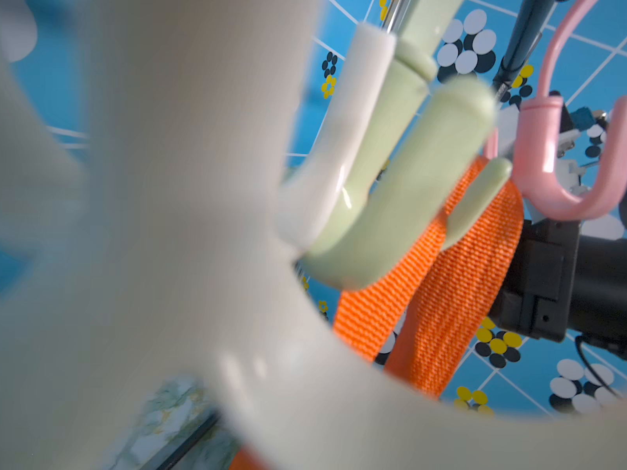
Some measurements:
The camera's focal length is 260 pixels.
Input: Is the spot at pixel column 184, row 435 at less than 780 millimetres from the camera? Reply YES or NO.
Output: YES
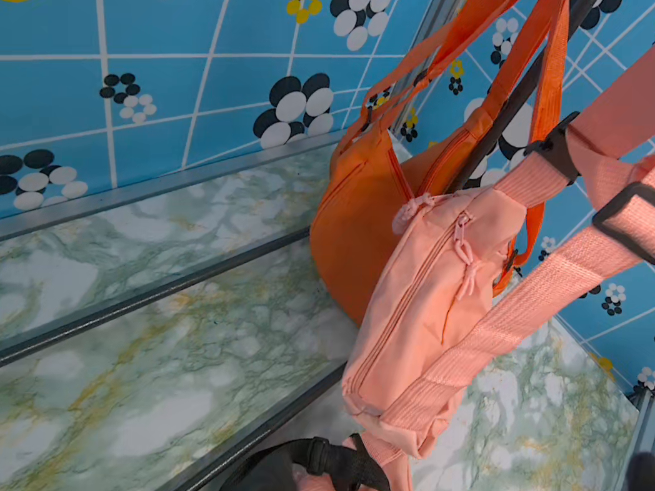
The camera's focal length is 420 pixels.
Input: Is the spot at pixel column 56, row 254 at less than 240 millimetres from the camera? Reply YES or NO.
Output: NO
